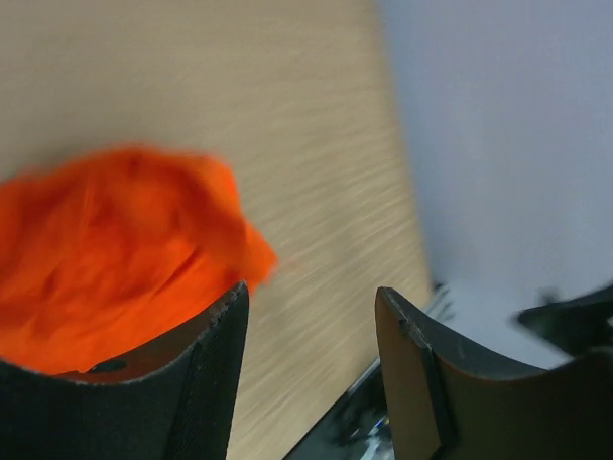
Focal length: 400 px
> How much left-right adjustment before the fingers are lined up with the orange cloth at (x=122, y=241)? Answer in centimeters. Tell me briefly.
Around 16.9 centimeters to the left.
> From the fingertips, how far forward (along the gripper axis) is the orange cloth? Answer in centimeters. Answer in a sentence.
I'd say 13.9 centimeters.
